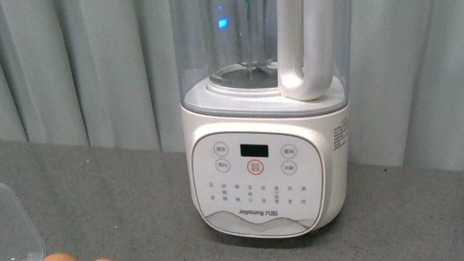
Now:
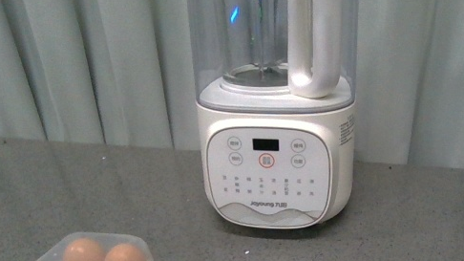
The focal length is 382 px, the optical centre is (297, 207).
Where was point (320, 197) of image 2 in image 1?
[312, 205]
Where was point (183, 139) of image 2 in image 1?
[171, 140]
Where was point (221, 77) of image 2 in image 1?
[206, 78]
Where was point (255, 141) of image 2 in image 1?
[243, 146]
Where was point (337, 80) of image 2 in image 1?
[330, 81]
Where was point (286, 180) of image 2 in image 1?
[277, 187]
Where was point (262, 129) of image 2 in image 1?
[250, 134]
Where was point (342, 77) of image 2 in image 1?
[335, 78]
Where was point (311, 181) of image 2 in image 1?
[303, 188]
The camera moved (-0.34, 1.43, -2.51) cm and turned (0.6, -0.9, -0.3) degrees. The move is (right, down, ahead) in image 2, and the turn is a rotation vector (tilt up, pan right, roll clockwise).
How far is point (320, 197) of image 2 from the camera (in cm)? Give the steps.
In image 1: (312, 205)
Lens distortion: small
With the camera's turn undone = (312, 205) rotated by (-0.6, 0.9, 0.3) degrees = (318, 209)
Shift in y = 209 - 197 = 12 px
Pixels from centre = 209 - 207 = 2 px
Depth = (focal length * move down - pixels from centre * move ahead) / shift = (382 * 1.43 - 2 * (-2.51)) / 12 = (546.26 - (-5.02)) / 12 = 551.28 / 12 = 45.9 cm
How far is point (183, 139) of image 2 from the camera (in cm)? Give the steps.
In image 1: (171, 140)
Lens distortion: small
With the camera's turn undone = (171, 140) rotated by (-0.6, 0.9, 0.3) degrees = (178, 144)
Shift in x = 178 - 183 = -5 px, too small to triangulate
Depth ~ 77.1 cm
